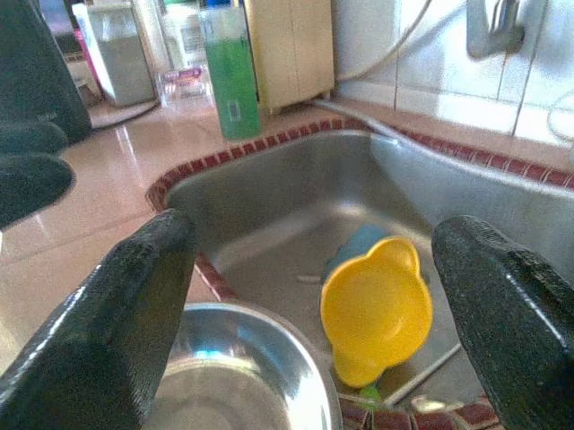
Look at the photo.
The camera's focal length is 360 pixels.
Input: Please work out how wide the yellow cup is. (Unit: meters)
Output: 0.105
